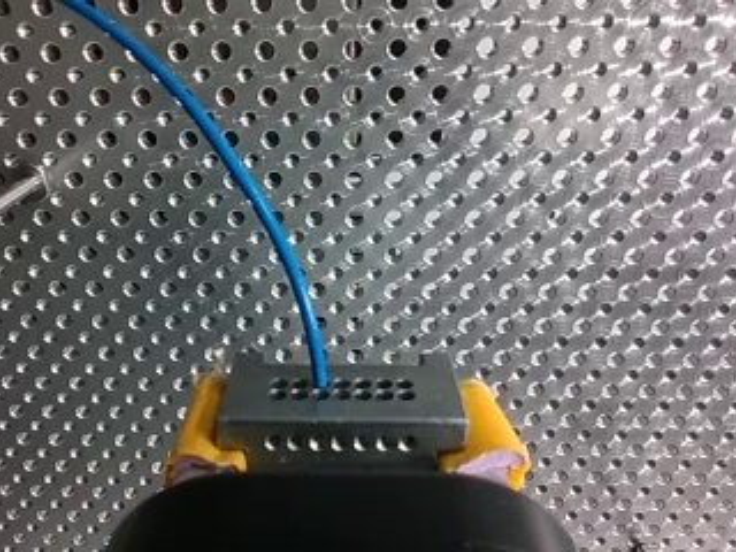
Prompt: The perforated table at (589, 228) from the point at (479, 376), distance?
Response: A straight line from the perforated table at (589, 228) to the point at (479, 376) would be 9.9cm long.

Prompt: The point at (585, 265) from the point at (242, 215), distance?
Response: A straight line from the point at (585, 265) to the point at (242, 215) would be 17.7cm long.

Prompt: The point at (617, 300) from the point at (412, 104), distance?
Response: A straight line from the point at (617, 300) to the point at (412, 104) would be 14.8cm long.

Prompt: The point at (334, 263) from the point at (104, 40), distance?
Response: A straight line from the point at (334, 263) to the point at (104, 40) would be 15.1cm long.

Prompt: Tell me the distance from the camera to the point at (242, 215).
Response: In camera coordinates, the point at (242, 215) has a depth of 35.5cm.

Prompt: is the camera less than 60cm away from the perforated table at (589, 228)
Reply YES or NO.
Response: YES.

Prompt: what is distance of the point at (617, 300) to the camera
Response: The point at (617, 300) is at a depth of 36.6cm.

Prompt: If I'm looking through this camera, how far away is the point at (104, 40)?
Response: Measured from the camera, the point at (104, 40) is 31.6cm away.

